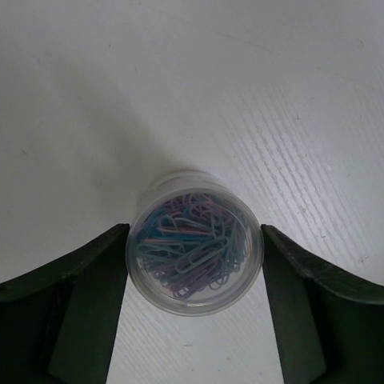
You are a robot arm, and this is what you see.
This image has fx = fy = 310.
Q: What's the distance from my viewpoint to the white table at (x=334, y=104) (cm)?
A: ~17.6 cm
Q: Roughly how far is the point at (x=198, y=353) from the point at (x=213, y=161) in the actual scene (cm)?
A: ~12.2 cm
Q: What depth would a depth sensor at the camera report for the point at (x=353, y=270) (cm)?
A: ~19.7 cm
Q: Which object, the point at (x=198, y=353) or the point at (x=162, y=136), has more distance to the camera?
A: the point at (x=198, y=353)
